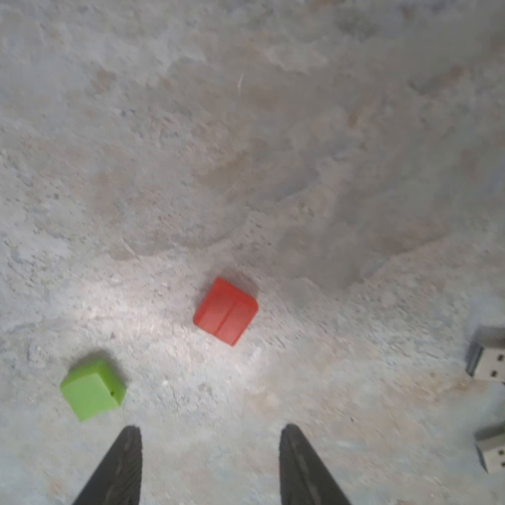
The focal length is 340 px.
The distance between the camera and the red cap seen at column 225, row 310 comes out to 114 millimeters.
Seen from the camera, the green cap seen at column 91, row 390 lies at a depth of 127 millimeters.
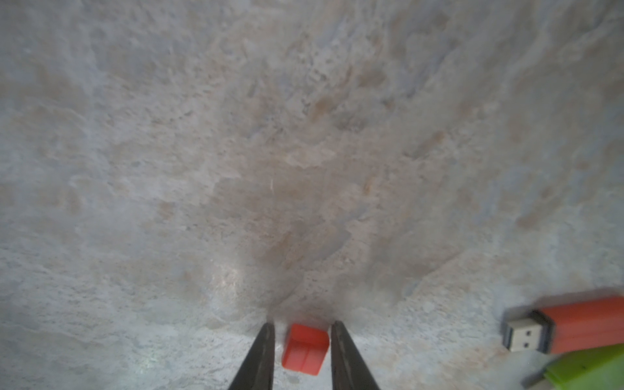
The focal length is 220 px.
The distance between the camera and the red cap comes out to 90 millimeters.
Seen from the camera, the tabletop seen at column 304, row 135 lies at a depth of 74 millimeters.
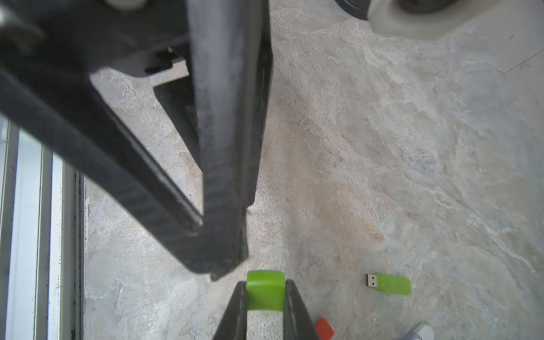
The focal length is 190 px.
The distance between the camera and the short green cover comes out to 82 millimeters.
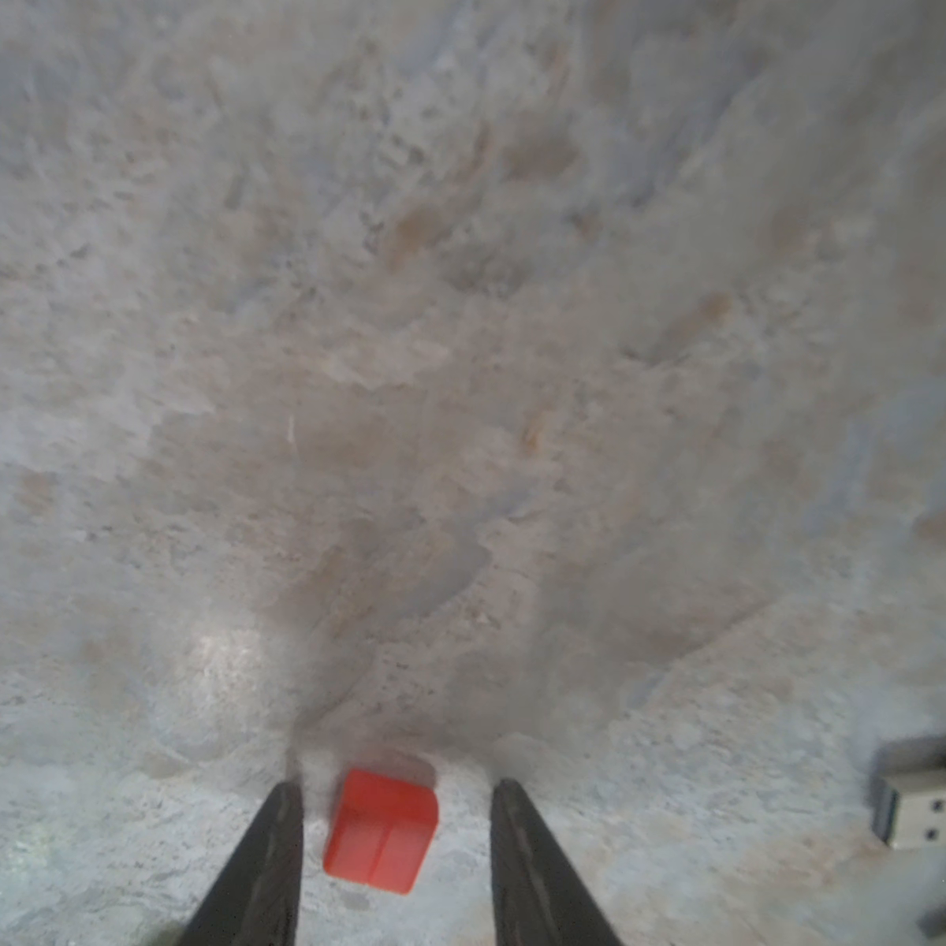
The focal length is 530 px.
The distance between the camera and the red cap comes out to 91 millimeters.
